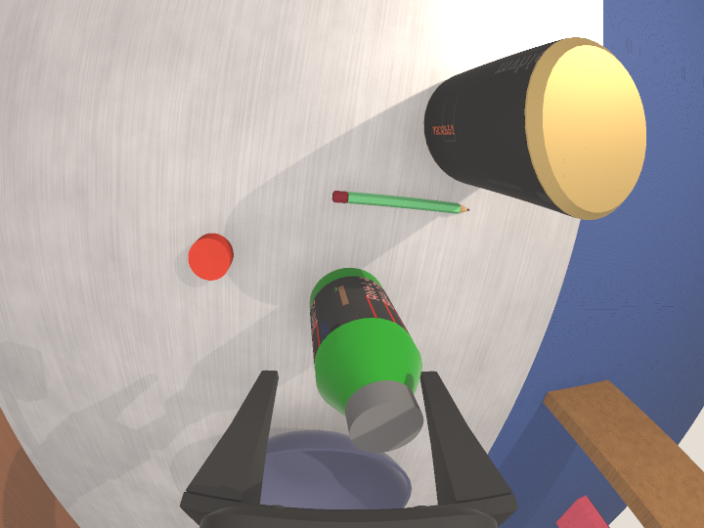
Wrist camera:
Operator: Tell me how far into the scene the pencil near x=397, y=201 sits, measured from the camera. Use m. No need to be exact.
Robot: 0.20 m.
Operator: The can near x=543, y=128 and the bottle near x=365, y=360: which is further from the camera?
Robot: The bottle.
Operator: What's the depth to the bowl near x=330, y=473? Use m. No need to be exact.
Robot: 0.28 m.
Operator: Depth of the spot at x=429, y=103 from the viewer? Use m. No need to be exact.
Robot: 0.18 m.
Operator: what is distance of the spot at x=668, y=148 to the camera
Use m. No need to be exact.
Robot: 0.93 m.
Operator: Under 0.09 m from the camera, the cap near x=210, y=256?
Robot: No.
